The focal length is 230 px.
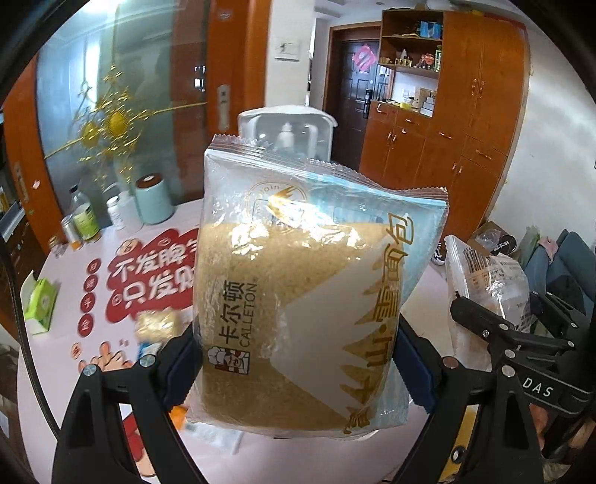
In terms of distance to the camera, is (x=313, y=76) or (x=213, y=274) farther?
(x=313, y=76)

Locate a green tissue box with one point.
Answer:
(39, 305)

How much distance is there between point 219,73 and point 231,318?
0.728 meters

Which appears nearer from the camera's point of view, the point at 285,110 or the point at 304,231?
the point at 304,231

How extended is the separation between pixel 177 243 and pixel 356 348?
569mm

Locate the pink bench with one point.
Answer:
[75,335]

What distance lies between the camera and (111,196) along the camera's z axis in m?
0.557

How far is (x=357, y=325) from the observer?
0.086 m

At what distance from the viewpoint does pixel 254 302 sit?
0.287 ft

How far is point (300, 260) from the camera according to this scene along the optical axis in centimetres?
8.9

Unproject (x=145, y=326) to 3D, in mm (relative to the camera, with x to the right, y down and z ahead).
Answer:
(-267, 131, 327)

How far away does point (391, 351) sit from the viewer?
0.283ft

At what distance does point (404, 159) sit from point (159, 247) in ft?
6.386

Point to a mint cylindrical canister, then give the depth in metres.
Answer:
(155, 199), 0.554 metres

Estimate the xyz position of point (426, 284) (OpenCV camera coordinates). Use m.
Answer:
(0.313, 0.078, 0.486)

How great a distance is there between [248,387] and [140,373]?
0.145ft

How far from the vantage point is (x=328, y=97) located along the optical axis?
2677mm

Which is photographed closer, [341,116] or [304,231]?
[304,231]

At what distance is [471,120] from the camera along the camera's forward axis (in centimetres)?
104.4

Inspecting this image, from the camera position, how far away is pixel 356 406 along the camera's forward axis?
0.274ft
